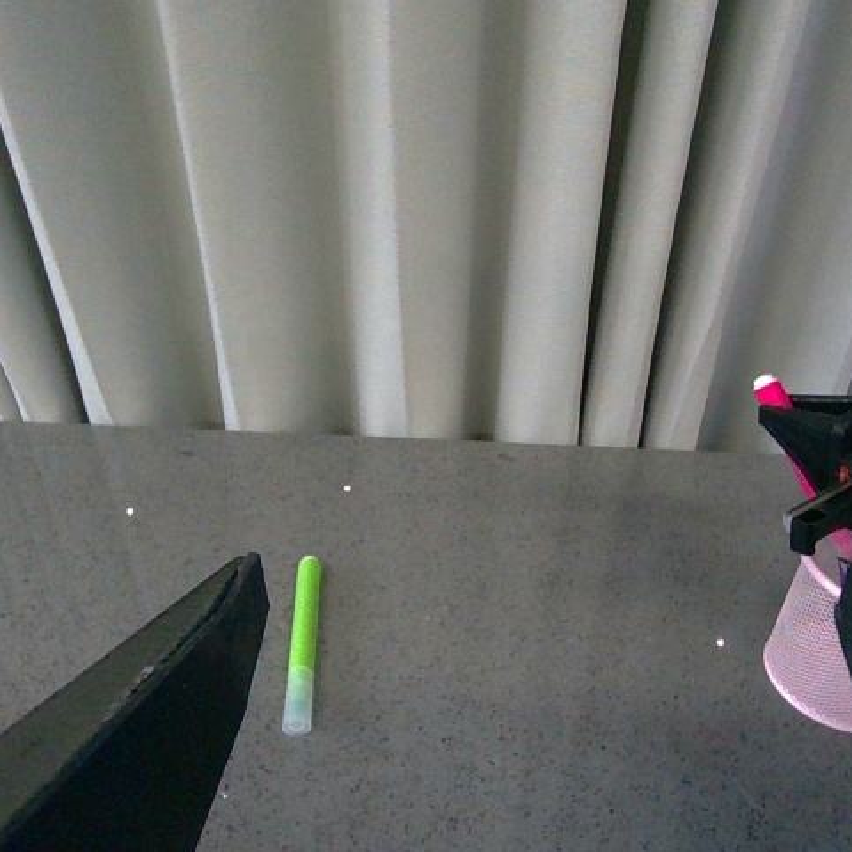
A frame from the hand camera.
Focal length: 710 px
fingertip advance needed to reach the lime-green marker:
23.2 cm
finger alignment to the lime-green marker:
left by 11.9 cm / down by 25.6 cm
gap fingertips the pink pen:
26.8 cm
